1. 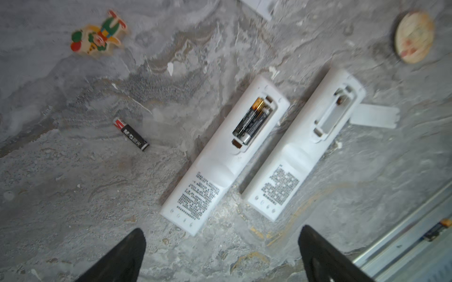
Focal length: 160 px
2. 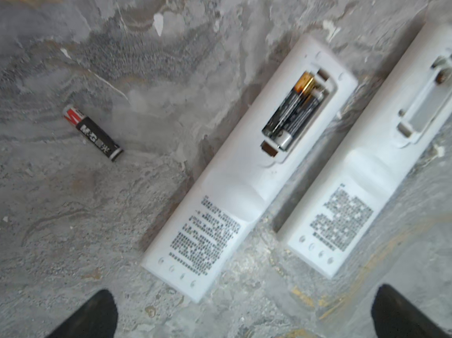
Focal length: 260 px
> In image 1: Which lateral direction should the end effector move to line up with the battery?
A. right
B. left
B
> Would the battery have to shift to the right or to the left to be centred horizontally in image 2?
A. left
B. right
B
